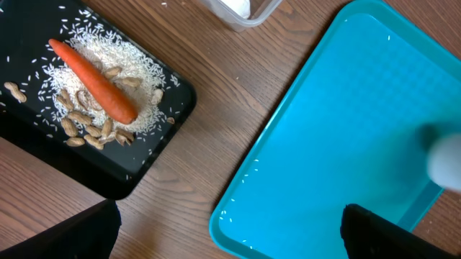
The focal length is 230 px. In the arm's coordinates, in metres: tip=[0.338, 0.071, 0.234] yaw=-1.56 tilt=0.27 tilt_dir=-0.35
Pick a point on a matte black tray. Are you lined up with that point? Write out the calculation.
Matte black tray: pixel (108, 165)
Going straight down, the gripper lands at: (214, 120)
Error right in the picture: about -0.149 m
Error up in the picture: about -0.064 m
Picture right, in the arm's axes = (cos(yaw), sin(yaw)) = (cos(-1.56), sin(-1.56)) = (0.011, -1.000)
Picture up, in the arm's axes = (-sin(yaw), cos(yaw)) = (1.000, 0.011)
Move = error right * picture right + error up * picture up = -0.149 * (0.011, -1.000) + (-0.064) * (1.000, 0.011) = (-0.066, 0.148) m
Goal = tip + move = (0.338, 0.071) + (-0.066, 0.148) = (0.272, 0.219) m
Distance to move = sqrt((-0.066)^2 + 0.148^2) = 0.162 m
Lined up (within 0.02 m)? 0.162 >= 0.02, so no
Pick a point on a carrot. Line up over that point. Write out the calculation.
Carrot: pixel (94, 79)
Going straight down, the gripper lands at: (214, 120)
Error right in the picture: about -0.143 m
Error up in the picture: about 0.055 m
Picture right, in the arm's axes = (cos(yaw), sin(yaw)) = (cos(-1.56), sin(-1.56)) = (0.011, -1.000)
Picture up, in the arm's axes = (-sin(yaw), cos(yaw)) = (1.000, 0.011)
Move = error right * picture right + error up * picture up = -0.143 * (0.011, -1.000) + 0.055 * (1.000, 0.011) = (0.053, 0.144) m
Goal = tip + move = (0.338, 0.071) + (0.053, 0.144) = (0.391, 0.215) m
Distance to move = sqrt(0.053^2 + 0.144^2) = 0.153 m
Lined up already (within 0.02 m)? 0.153 >= 0.02, so no
